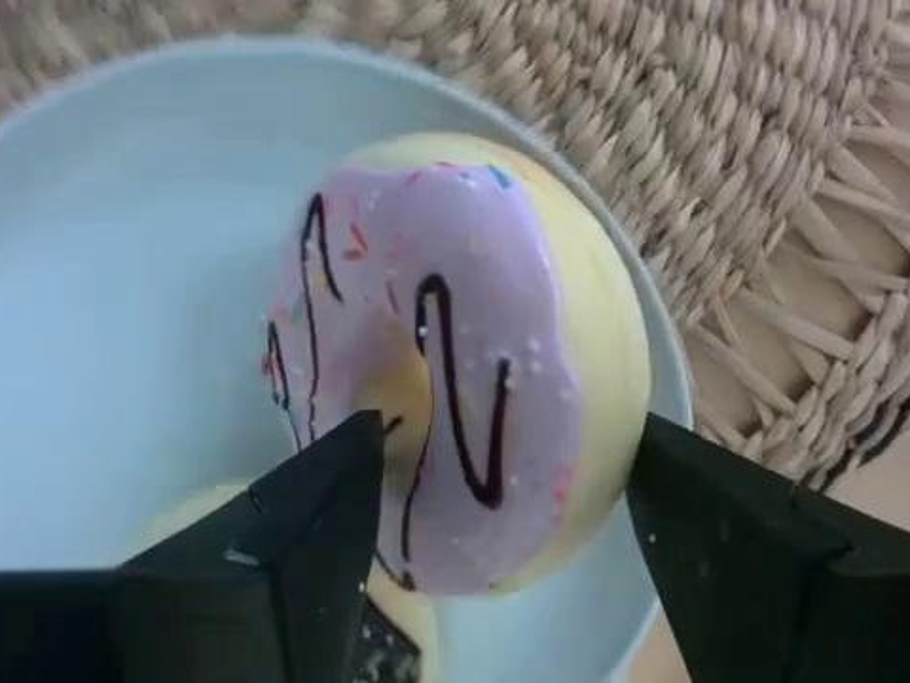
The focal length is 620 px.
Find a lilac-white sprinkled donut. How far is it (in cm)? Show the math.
Pixel: (455, 321)
Edge pixels: (334, 168), (589, 537)
Size in the image = sqrt((589 - 334)^2 + (537 - 168)^2) = 449 px
True size ≈ 7.3 cm
Distance from the camera = focal length * true size / size in the image = 620 * 7.3 / 449 = 10.1 cm
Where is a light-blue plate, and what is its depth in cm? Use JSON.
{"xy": [61, 395], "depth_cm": 14.7}
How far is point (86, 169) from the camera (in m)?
0.13
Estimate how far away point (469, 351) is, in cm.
9.2
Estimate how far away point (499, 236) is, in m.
0.09
